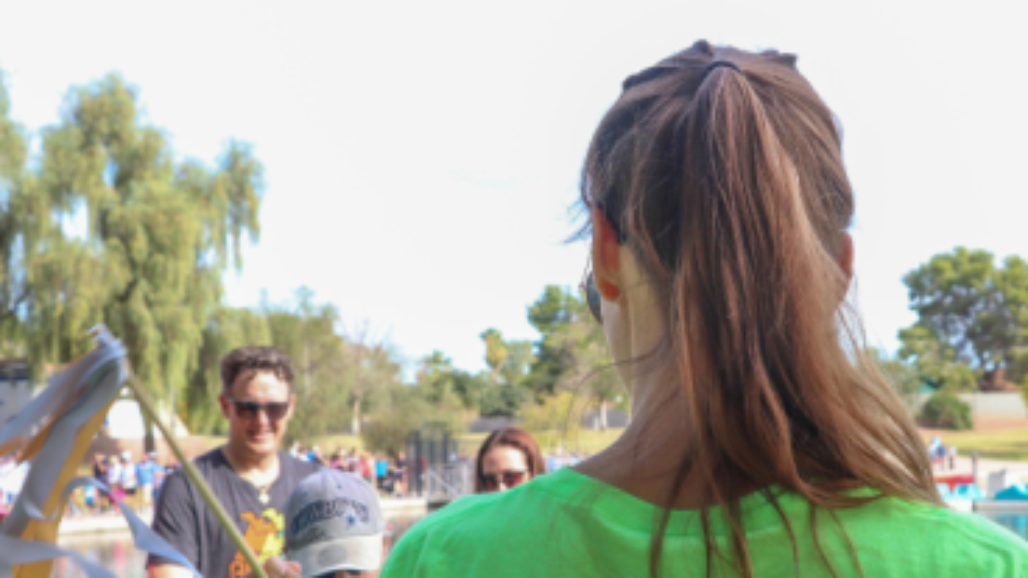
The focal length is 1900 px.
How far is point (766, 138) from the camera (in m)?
1.278
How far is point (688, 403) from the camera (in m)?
1.262
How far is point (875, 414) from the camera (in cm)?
127.7
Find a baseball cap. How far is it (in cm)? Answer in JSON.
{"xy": [333, 523], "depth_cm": 224.8}
